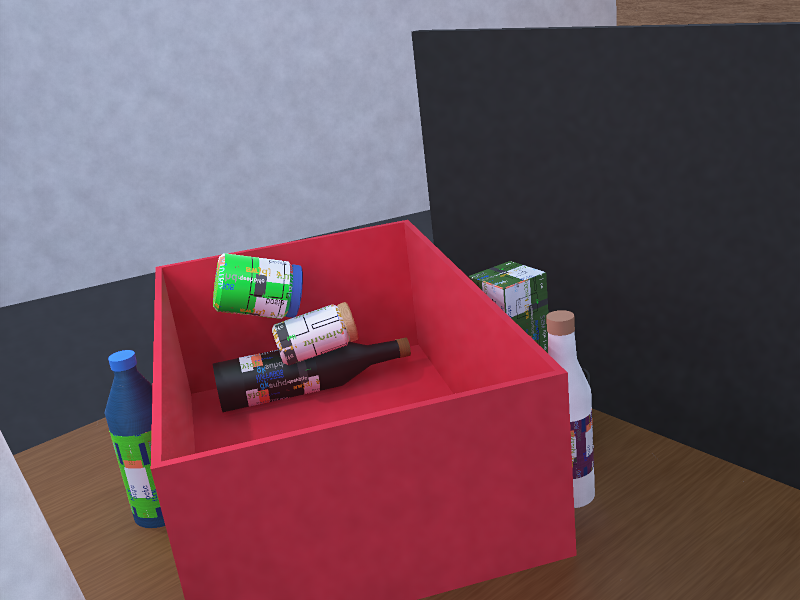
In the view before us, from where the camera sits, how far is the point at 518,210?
4.935ft

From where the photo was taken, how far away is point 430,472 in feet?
2.74

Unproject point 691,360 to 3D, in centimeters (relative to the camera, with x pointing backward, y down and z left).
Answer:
(-131.7, 9.3, -44.7)

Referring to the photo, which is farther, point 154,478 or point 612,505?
point 612,505

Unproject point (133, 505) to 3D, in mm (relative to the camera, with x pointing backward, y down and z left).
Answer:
(-1052, 252, 326)

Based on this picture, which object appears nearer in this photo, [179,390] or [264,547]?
[264,547]

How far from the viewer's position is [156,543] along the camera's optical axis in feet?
3.36

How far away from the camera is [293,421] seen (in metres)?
1.26

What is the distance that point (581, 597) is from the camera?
860mm

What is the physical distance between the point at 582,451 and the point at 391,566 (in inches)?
10.19

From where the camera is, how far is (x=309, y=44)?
13.911 ft

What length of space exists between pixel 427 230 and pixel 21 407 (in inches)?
84.76

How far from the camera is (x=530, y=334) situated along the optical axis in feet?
3.66

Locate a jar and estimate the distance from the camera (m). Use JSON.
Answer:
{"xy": [257, 286], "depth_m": 1.216}

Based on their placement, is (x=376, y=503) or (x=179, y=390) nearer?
(x=376, y=503)

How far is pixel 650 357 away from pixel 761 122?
426 millimetres

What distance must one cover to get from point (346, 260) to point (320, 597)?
0.63 metres

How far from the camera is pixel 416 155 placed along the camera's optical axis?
15.215 feet
